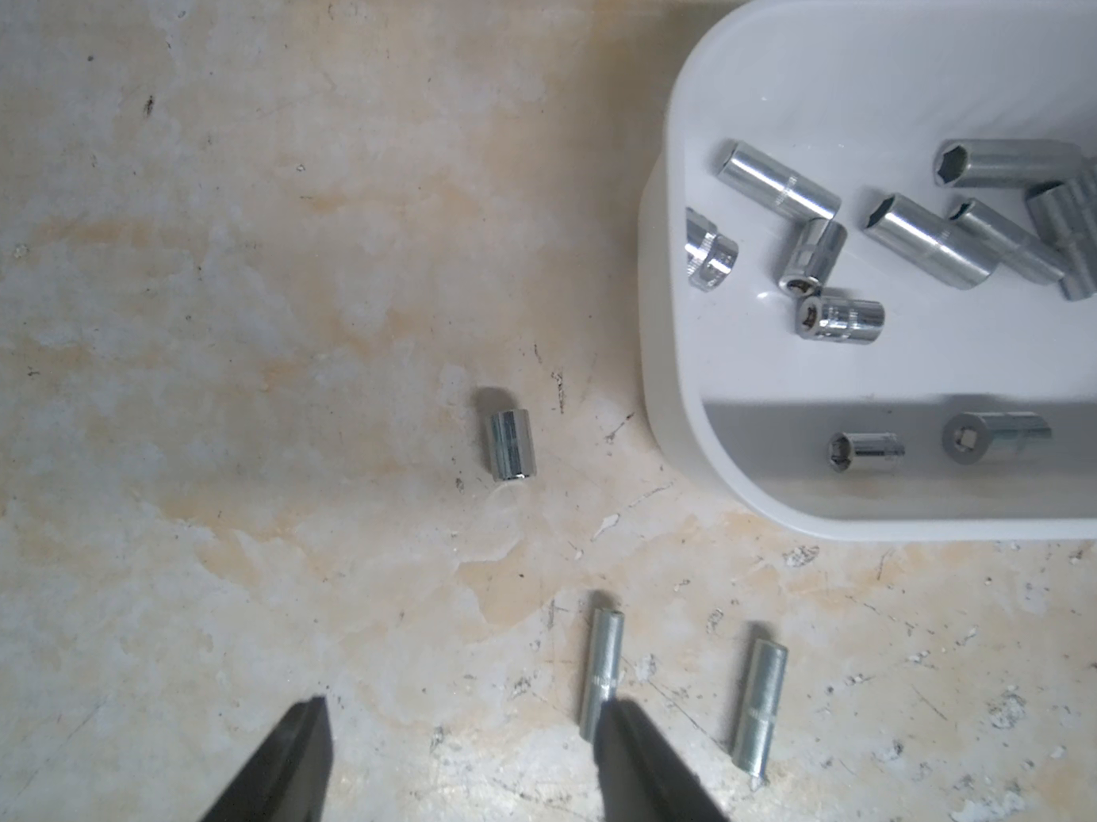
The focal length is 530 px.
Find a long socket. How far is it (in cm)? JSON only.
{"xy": [605, 639], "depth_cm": 20.6}
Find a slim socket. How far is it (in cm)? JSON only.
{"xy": [753, 173], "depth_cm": 22.4}
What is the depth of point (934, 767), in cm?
21.3
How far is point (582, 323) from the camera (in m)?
0.226
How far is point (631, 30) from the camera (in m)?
0.240
